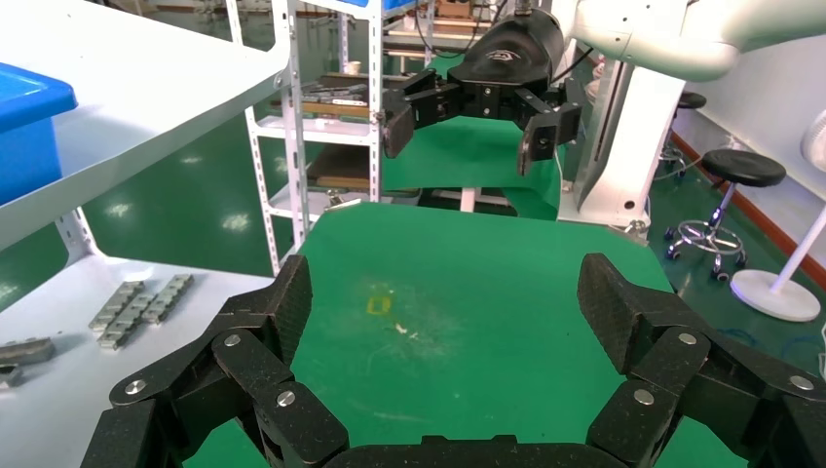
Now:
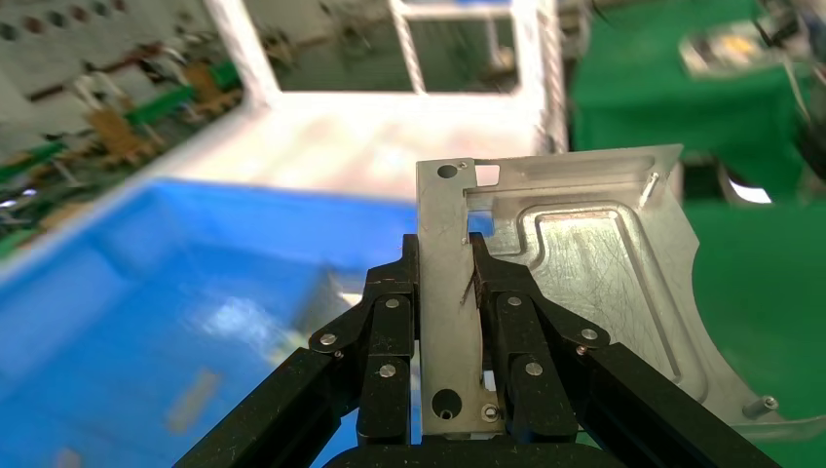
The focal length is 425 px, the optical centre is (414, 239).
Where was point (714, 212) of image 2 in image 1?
[443, 215]
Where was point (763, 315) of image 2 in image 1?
[441, 299]
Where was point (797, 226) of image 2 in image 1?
[496, 235]
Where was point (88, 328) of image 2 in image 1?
out of view
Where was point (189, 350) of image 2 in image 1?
out of view
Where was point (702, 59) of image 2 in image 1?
hidden
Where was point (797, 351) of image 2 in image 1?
[452, 329]
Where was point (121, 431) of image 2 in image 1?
out of view
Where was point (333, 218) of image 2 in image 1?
out of view
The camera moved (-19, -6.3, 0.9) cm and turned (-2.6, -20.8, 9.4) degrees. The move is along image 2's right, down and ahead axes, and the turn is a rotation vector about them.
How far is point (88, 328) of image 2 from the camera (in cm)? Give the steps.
In image 1: out of view, so can't triangulate
Estimated depth ≈ 35.0 cm
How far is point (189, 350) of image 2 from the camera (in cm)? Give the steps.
In image 1: out of view, so can't triangulate
Estimated depth ≈ 32.2 cm
